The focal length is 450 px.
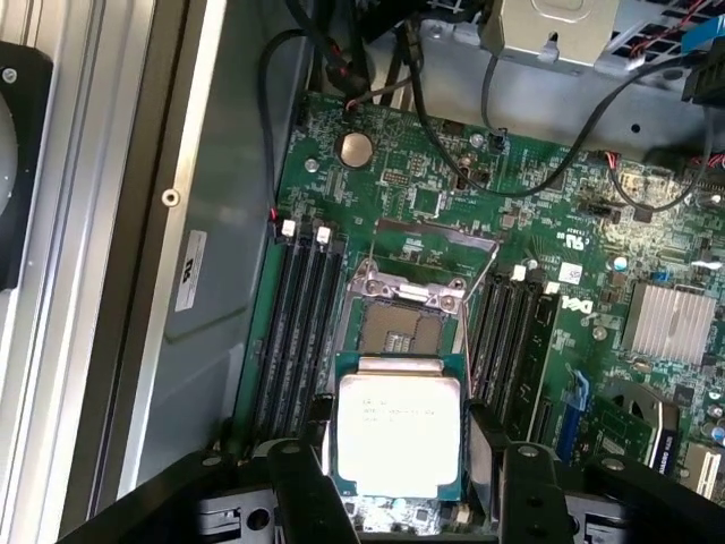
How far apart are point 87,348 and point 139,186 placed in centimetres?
23.5

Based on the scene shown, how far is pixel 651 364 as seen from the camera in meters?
0.276

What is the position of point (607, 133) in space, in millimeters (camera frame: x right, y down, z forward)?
(158, -92, 284)

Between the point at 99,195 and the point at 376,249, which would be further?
the point at 99,195

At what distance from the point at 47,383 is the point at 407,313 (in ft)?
0.828

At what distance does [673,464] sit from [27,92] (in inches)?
16.71

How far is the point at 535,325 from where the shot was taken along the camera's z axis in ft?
0.865

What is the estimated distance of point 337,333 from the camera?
0.904ft

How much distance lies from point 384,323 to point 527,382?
90mm

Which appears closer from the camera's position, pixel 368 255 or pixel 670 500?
pixel 670 500

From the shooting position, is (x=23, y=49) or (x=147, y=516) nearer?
(x=147, y=516)

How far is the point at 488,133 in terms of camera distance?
0.269 m

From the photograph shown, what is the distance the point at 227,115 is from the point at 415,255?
142 mm

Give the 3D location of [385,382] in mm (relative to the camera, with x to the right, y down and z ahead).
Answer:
(7, 33, 141)

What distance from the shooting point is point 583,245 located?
27.3cm

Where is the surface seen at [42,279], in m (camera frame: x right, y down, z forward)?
(-0.218, 0.002, 0.300)

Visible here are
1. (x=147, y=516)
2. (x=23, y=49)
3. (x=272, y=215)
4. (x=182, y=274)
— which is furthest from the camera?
(x=23, y=49)

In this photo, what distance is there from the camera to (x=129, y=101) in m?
0.293

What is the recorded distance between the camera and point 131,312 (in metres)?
0.123

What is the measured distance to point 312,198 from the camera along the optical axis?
27.2 cm

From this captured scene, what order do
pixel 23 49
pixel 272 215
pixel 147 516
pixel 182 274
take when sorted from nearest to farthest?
1. pixel 147 516
2. pixel 182 274
3. pixel 272 215
4. pixel 23 49

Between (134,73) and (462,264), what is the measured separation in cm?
24.8

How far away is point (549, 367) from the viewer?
10.91 inches
